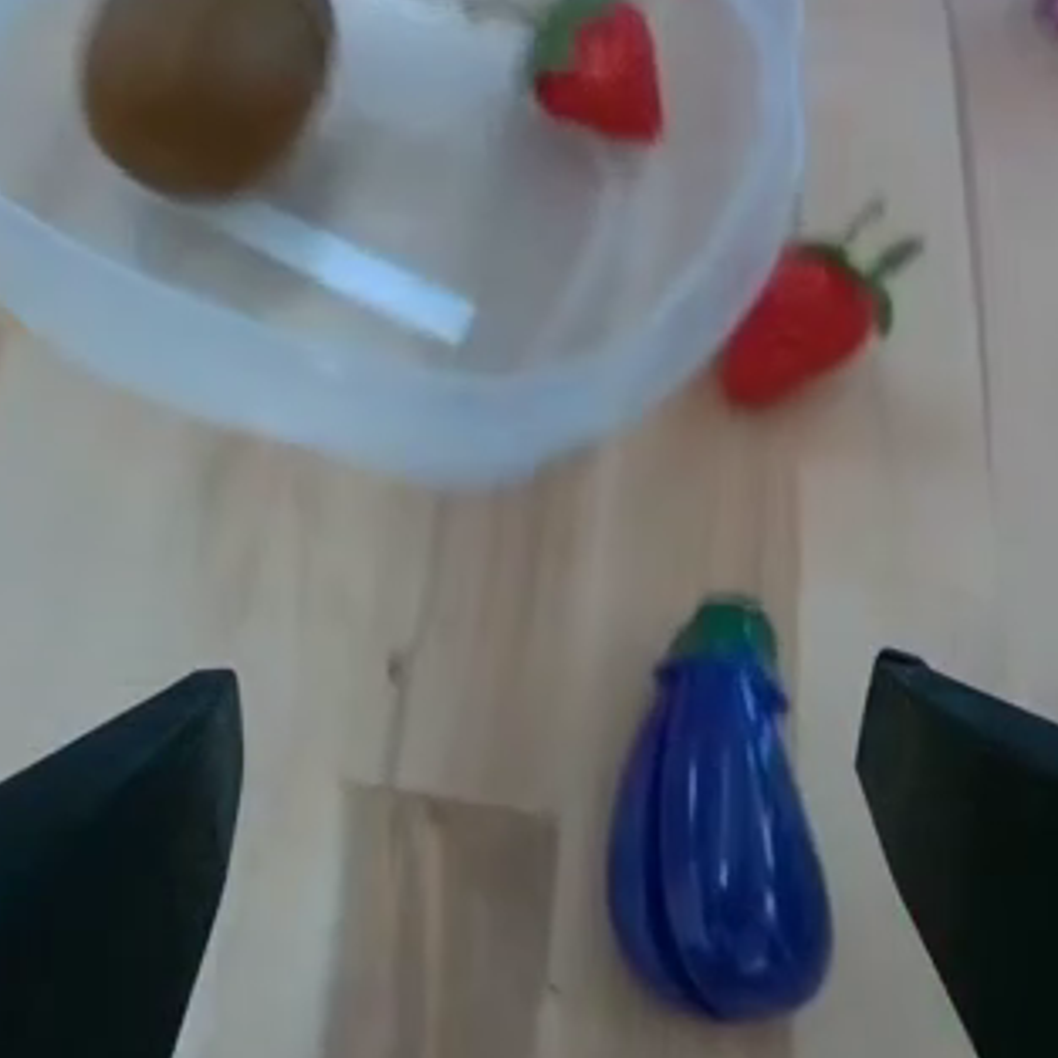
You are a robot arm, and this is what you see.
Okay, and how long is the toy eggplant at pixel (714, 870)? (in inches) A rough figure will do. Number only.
2

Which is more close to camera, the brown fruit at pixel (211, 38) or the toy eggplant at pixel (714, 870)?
toy eggplant

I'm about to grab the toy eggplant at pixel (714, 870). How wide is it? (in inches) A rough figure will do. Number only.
1

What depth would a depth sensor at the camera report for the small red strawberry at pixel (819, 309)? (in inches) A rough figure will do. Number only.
9

